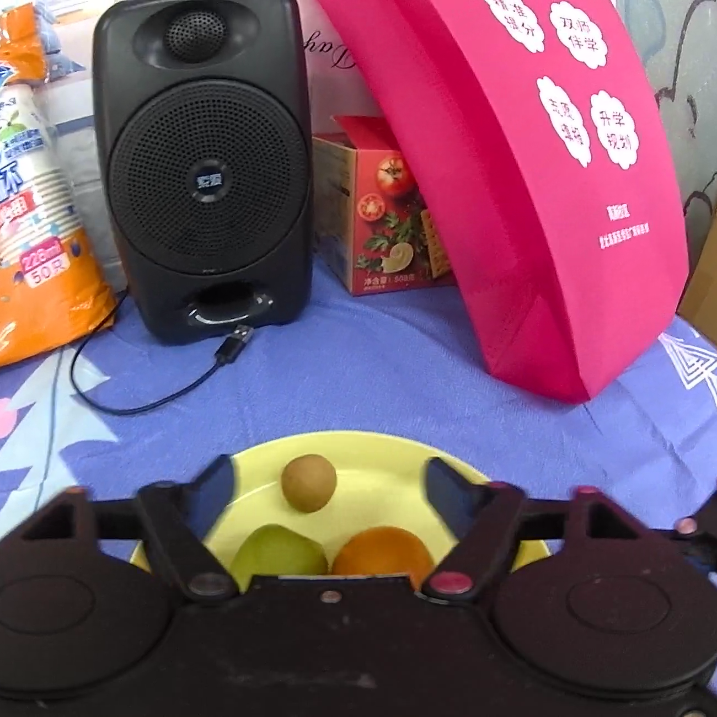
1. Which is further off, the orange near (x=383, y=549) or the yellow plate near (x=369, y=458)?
the yellow plate
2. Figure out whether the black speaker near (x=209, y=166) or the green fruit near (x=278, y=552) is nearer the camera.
the green fruit
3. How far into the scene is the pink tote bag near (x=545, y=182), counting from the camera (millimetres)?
~187 mm
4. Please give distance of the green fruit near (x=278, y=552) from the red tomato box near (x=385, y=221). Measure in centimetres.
~22.5 cm
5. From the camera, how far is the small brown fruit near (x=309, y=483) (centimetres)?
~17.1 cm
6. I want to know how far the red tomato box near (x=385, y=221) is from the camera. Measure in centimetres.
~27.5 cm
